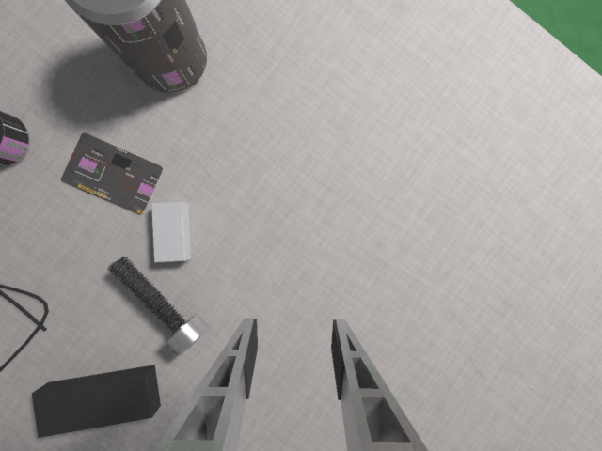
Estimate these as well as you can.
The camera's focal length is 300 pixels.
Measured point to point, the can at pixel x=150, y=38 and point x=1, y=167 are 214 mm apart.
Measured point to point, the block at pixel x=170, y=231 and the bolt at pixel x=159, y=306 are 71 mm apart.
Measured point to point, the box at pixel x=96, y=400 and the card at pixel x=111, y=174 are 216 mm apart.
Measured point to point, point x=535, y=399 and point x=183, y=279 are 400 mm apart.
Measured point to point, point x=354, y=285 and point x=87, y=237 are 275 mm apart.
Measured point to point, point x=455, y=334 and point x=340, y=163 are 221 mm apart.
